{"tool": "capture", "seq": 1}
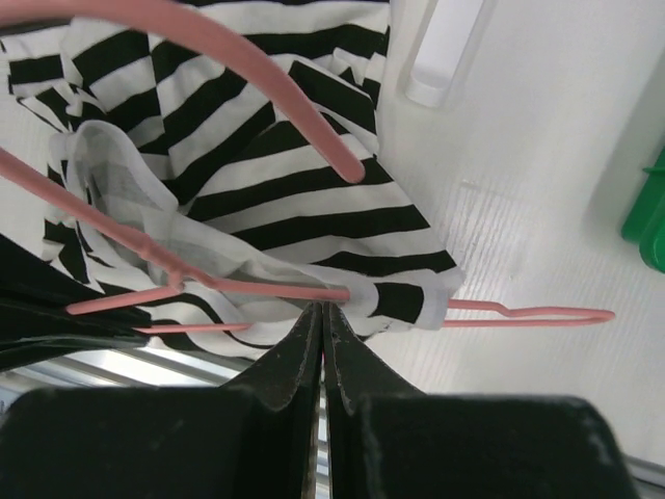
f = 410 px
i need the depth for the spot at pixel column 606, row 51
Around 27.9 centimeters
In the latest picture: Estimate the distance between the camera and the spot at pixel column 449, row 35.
Around 27.1 centimeters
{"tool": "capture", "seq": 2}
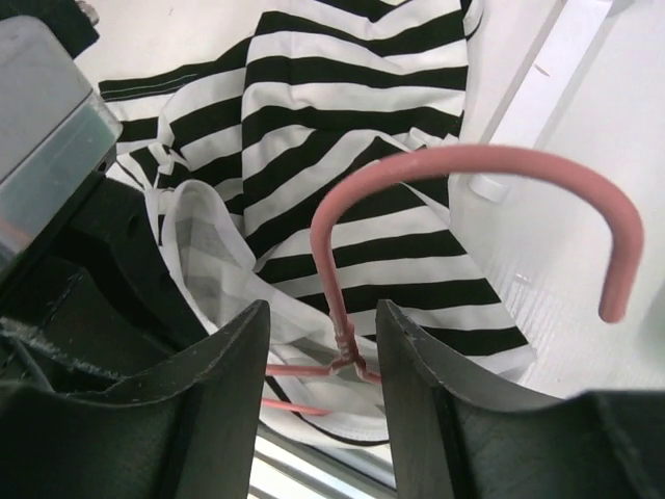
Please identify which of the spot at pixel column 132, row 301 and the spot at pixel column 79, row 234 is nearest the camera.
The spot at pixel column 79, row 234
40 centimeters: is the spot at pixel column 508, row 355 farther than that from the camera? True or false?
False
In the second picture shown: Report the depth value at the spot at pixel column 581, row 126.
Around 30.2 centimeters
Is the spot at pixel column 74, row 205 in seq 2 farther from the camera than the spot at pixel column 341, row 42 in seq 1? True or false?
False
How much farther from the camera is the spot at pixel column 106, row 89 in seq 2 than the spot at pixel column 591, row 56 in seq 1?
8.1 centimeters
